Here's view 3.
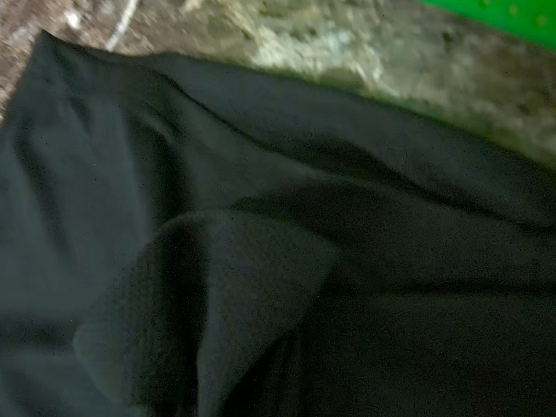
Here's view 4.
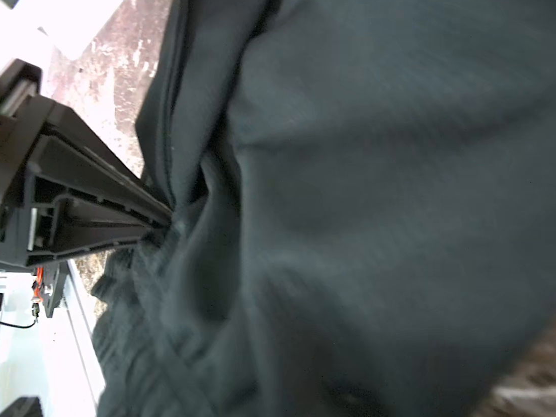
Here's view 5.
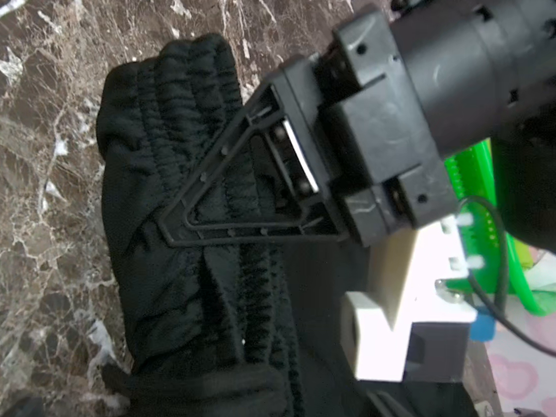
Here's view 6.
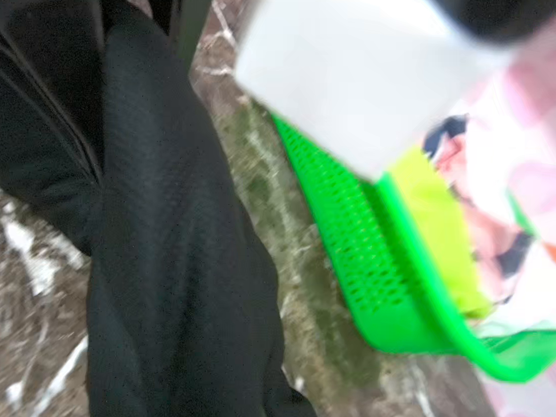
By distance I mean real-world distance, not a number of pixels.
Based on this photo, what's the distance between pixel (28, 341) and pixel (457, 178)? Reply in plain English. Roughly 38 cm in a straight line.
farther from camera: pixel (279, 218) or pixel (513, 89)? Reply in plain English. Pixel (513, 89), by depth.
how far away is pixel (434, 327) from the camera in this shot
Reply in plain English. Pixel (434, 327) sits about 27 cm away.
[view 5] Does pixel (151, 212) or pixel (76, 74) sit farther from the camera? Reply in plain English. It would be pixel (76, 74).
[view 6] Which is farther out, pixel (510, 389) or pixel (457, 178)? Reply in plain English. Pixel (510, 389) is more distant.
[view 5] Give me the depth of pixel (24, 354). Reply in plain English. Looks like 13 cm.
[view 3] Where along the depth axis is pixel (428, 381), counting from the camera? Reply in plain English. 11 cm from the camera.
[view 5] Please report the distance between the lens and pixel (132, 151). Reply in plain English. Maybe 16 cm.
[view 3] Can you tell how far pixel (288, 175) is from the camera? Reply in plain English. 13 cm from the camera.
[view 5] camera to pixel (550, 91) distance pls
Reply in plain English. Roughly 16 cm.
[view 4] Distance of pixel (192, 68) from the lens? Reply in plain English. About 14 cm.
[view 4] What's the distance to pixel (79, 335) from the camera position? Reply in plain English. Close to 27 cm.
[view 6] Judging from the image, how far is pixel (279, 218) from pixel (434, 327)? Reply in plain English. They're about 14 cm apart.
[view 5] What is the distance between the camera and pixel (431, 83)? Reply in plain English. 14 cm, roughly.
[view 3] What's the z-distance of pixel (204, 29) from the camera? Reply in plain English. That's 16 cm.
